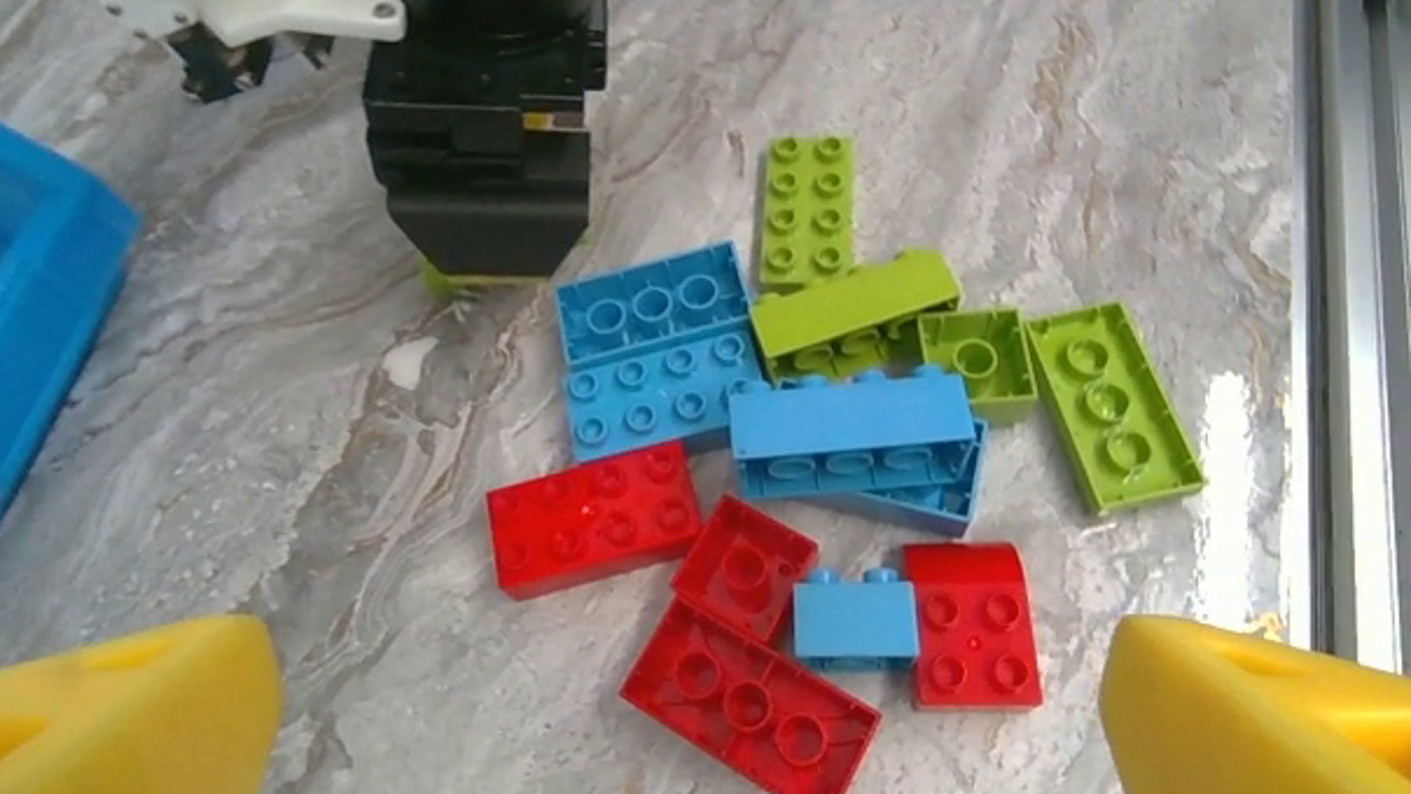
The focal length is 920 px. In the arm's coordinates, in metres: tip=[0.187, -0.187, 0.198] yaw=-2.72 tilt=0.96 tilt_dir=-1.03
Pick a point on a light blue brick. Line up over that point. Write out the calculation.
Light blue brick: pixel (853, 627)
Where the gripper would land: (805, 769)
Offset right in the image ~ 0.016 m
Offset up in the image ~ 0.033 m
Image right, in the arm's axes = (cos(yaw), sin(yaw)) = (cos(-2.72), sin(-2.72)) = (-0.912, -0.409)
Image up, in the arm's axes = (-sin(yaw), cos(yaw)) = (0.409, -0.912)
Move = offset right * image right + offset up * image up = 0.016 * (-0.912, -0.409) + 0.033 * (0.409, -0.912) = (-0.001, -0.037) m
Target = tip + move = (0.187, -0.187) + (-0.001, -0.037) = (0.186, -0.224) m
Distance to move = sqrt((-0.001)**2 + (-0.037)**2) = 0.037 m
Already lined up (within 0.02 m)? 0.037 >= 0.02, so no
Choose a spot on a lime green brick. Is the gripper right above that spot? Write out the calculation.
Lime green brick: pixel (1134, 458)
Where the gripper would land: (805, 769)
Offset right in the image ~ 0.103 m
Offset up in the image ~ 0.084 m
Image right, in the arm's axes = (cos(yaw), sin(yaw)) = (cos(-2.72), sin(-2.72)) = (-0.912, -0.409)
Image up, in the arm's axes = (-sin(yaw), cos(yaw)) = (0.409, -0.912)
Move = offset right * image right + offset up * image up = 0.103 * (-0.912, -0.409) + 0.084 * (0.409, -0.912) = (-0.060, -0.119) m
Target = tip + move = (0.187, -0.187) + (-0.060, -0.119) = (0.127, -0.306) m
Distance to move = sqrt((-0.060)**2 + (-0.119)**2) = 0.133 m
Lined up (within 0.02 m)? 0.133 >= 0.02, so no
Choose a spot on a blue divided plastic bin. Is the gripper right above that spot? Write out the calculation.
Blue divided plastic bin: pixel (17, 358)
Where the gripper would land: (805, 769)
Offset right in the image ~ -0.259 m
Offset up in the image ~ 0.128 m
Image right, in the arm's axes = (cos(yaw), sin(yaw)) = (cos(-2.72), sin(-2.72)) = (-0.912, -0.409)
Image up, in the arm's axes = (-sin(yaw), cos(yaw)) = (0.409, -0.912)
Move = offset right * image right + offset up * image up = -0.259 * (-0.912, -0.409) + 0.128 * (0.409, -0.912) = (0.289, -0.011) m
Target = tip + move = (0.187, -0.187) + (0.289, -0.011) = (0.476, -0.198) m
Distance to move = sqrt(0.289**2 + (-0.011)**2) = 0.289 m
Lined up (within 0.02 m)? 0.289 >= 0.02, so no
